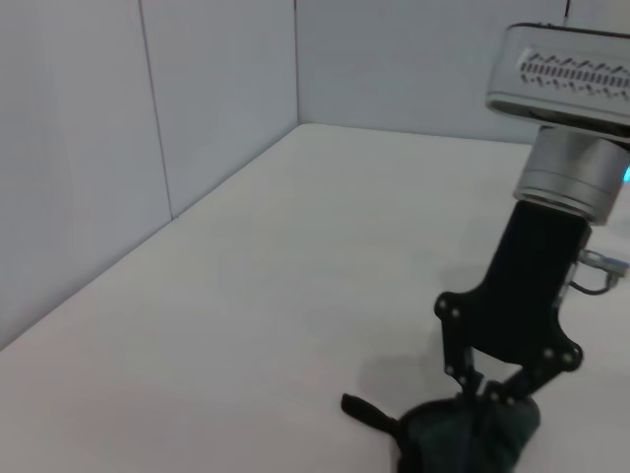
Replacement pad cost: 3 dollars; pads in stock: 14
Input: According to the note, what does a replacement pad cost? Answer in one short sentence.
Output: A replacement pad costs 3 dollars.
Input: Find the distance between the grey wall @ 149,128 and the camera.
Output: around 25.9 inches
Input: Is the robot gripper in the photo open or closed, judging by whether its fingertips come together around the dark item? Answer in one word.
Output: Closed
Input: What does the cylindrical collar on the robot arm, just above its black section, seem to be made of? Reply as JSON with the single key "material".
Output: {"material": "metal"}
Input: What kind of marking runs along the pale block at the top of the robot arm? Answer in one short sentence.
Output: It has a dark, repeating zigzag-like pattern running along it.
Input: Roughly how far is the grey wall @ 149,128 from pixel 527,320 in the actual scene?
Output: around 18.1 inches
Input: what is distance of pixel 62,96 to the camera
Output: around 21.2 inches
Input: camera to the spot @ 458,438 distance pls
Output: around 15.5 inches
